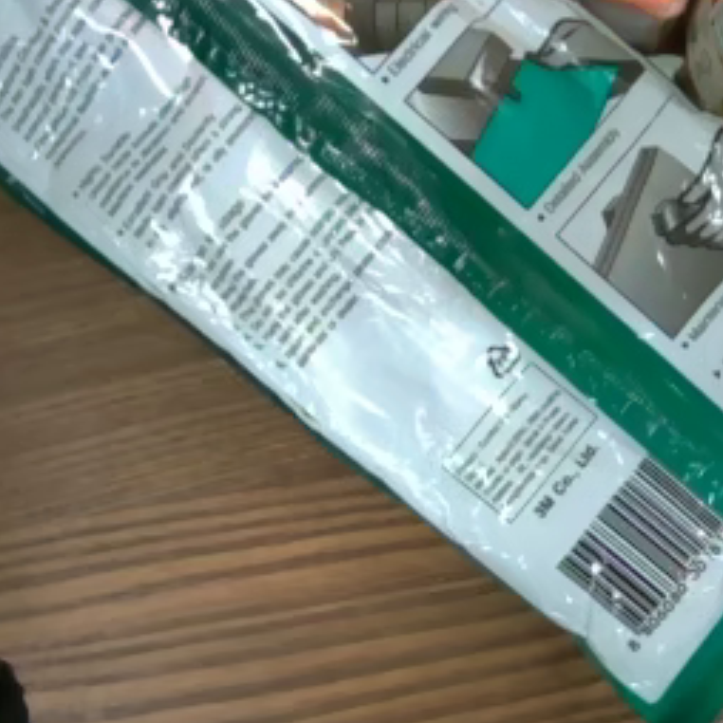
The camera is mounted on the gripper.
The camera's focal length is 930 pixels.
In pixel coordinates with the origin at the top-left and y increasing downward, which has the larger y value: the black barcode or the green packet near x=619, y=348?
[A] the green packet
[B] the black barcode
[B] the black barcode

Moving the green packet near x=619, y=348 the greatest distance sideways to touch a side border, which border, right or left, would it touch?
[A] left
[B] right
[A] left

Suppose the image is mirrored top-to-bottom; is the green packet near x=619, y=348 then positioned higher in it than the black barcode?
[A] no
[B] yes
[A] no

